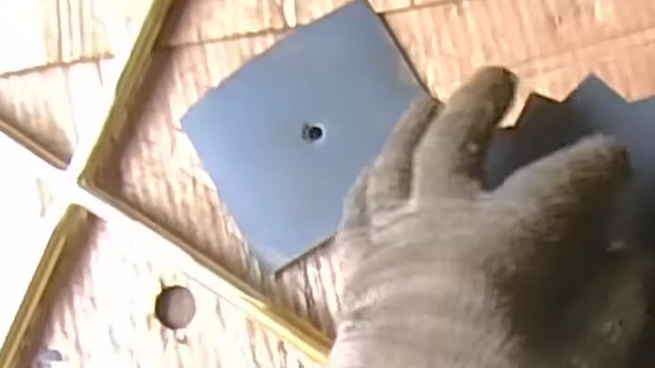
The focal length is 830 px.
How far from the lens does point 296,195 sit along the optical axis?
19.08 inches

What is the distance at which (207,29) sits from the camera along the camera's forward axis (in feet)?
1.658

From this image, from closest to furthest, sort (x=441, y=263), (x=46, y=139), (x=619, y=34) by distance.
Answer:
(x=441, y=263), (x=619, y=34), (x=46, y=139)

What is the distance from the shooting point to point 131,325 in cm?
49.4

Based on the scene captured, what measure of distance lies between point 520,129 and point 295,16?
17.5 centimetres

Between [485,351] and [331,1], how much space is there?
269mm

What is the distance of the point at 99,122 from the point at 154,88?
0.039 metres

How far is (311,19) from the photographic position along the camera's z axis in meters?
0.493

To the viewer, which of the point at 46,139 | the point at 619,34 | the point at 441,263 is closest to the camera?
the point at 441,263

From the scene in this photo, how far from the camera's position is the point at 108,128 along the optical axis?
19.84 inches

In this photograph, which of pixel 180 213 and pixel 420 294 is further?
pixel 180 213

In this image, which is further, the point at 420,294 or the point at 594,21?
the point at 594,21

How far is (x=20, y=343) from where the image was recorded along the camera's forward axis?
0.499 m

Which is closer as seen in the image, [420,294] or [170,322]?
[420,294]

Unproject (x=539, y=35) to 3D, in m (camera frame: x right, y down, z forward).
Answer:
(0.121, -0.085, 0.476)

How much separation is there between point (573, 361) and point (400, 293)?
67 mm

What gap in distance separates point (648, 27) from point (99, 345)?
0.367 meters

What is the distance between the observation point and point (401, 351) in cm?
29.7

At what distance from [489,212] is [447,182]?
0.081 ft

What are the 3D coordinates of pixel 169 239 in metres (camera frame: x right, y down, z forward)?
(-0.095, 0.033, 0.497)

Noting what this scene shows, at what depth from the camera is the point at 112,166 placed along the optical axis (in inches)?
19.88

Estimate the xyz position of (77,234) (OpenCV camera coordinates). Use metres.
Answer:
(-0.151, 0.031, 0.500)

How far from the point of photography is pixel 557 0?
0.475 m
